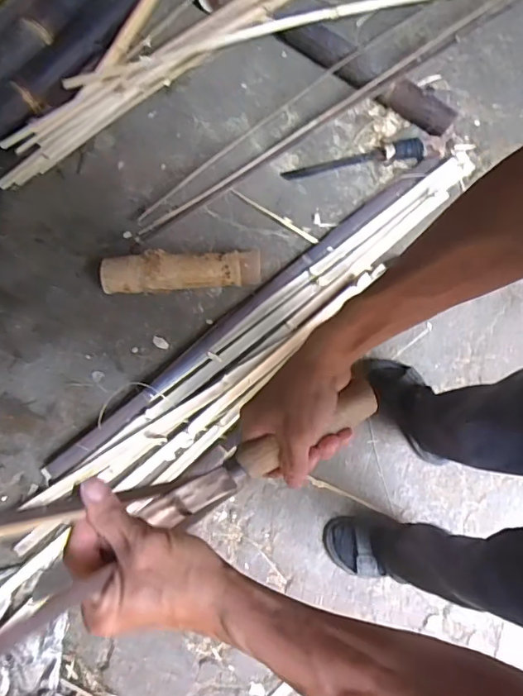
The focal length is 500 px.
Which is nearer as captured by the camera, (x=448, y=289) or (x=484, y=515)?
(x=448, y=289)

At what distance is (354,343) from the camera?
1.141 ft

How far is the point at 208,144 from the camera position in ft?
3.979

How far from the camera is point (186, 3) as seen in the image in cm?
129.0

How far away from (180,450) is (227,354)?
0.223 meters

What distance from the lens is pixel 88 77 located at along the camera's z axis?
1179mm

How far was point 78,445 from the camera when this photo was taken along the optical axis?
3.225ft

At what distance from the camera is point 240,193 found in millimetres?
1170

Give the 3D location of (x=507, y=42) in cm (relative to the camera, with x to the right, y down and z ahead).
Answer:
(66.6, -82.7, 134.7)

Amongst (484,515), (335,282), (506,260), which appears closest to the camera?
(506,260)

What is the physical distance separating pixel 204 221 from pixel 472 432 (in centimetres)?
74.3

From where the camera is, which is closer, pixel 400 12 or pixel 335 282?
pixel 335 282

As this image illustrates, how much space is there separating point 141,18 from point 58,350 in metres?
0.872

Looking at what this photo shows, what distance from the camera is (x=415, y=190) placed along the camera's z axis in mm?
1203

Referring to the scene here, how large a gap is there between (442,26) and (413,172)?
47.8cm

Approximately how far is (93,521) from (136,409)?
756 millimetres

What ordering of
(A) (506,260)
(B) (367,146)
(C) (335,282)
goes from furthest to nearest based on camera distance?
1. (B) (367,146)
2. (C) (335,282)
3. (A) (506,260)

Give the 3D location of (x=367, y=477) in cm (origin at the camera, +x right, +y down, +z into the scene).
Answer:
(21.4, 26.3, 101.2)

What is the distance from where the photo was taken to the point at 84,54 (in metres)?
1.206

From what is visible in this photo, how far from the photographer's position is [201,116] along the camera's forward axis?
1.230 m

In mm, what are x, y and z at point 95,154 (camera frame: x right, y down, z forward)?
(-398, -463, 1193)

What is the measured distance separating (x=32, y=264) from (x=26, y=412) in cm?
33.4

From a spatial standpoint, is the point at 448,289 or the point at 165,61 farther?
the point at 165,61
